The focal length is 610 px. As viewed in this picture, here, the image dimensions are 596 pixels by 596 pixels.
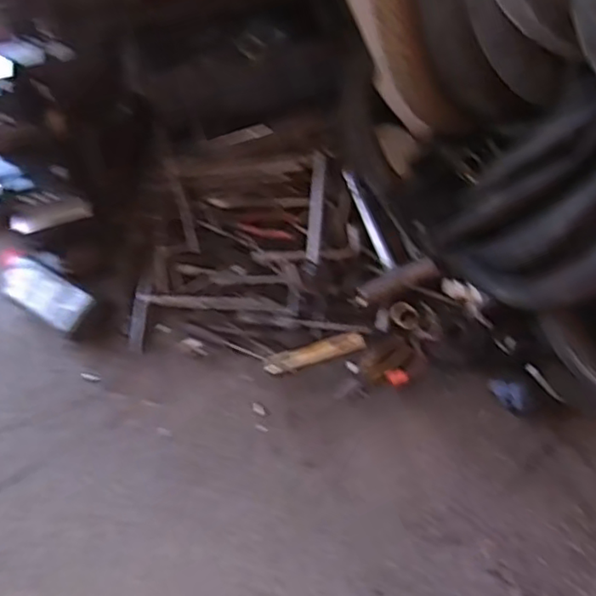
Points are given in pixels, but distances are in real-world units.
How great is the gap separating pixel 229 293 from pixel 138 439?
293mm

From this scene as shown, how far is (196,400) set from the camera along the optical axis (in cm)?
115.9

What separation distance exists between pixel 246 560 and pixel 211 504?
101 mm

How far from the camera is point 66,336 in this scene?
1.214m

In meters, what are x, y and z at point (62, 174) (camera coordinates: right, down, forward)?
(-0.410, -0.224, 1.094)

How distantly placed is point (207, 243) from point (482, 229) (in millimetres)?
553

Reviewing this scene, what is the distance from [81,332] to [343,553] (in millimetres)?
609

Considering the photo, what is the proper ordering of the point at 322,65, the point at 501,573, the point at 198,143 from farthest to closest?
the point at 198,143, the point at 322,65, the point at 501,573

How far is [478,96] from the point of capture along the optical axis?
925 mm

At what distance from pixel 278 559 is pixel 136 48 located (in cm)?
91.0

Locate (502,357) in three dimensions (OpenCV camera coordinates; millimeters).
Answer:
(357, 96, 1068)

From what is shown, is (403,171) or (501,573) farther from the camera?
(403,171)

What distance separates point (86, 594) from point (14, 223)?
63.5 cm

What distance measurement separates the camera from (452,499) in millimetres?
1049

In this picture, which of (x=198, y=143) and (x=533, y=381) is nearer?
(x=533, y=381)

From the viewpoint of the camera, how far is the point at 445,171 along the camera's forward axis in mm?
1102

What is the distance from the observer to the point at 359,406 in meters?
1.110

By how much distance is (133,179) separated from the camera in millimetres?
1229

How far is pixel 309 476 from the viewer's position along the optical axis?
3.538ft

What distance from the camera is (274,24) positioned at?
1082 mm

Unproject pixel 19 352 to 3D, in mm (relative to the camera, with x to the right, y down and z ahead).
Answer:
(-530, 90, 1267)

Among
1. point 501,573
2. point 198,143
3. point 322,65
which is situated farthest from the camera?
point 198,143

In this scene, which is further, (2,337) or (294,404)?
(2,337)
